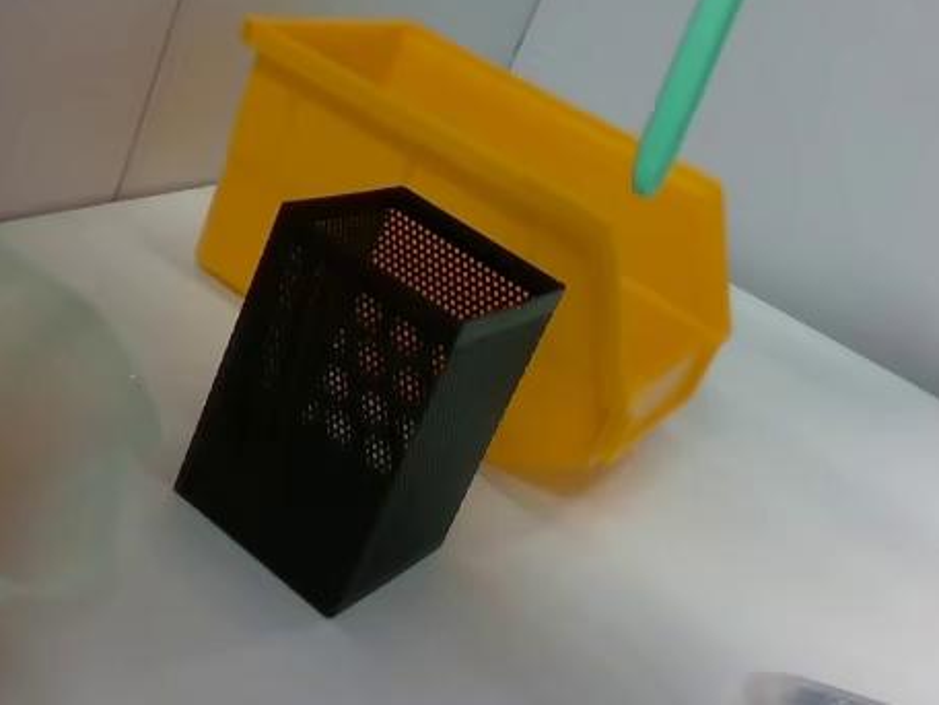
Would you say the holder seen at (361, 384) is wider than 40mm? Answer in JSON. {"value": true}
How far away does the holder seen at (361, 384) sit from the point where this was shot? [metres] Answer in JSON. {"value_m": 0.373}
